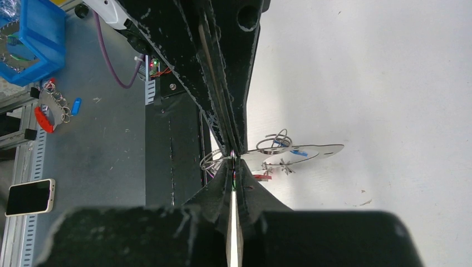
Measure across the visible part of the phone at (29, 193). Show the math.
Real size ≈ 8.3 cm
Edges: (28, 182), (32, 214)
Apparent size = √((32 - 28)² + (214 - 182)²) = 32 px
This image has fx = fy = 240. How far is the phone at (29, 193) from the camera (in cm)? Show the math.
Distance = focal length · real size / apparent size = 240 · 8.3 / 32 = 62.3 cm
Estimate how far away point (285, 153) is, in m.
0.40
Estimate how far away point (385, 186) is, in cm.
33.8
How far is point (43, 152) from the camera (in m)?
0.63
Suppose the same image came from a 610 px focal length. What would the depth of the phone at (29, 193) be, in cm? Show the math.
Distance = focal length · real size / apparent size = 610 · 8.3 / 32 = 158.2 cm
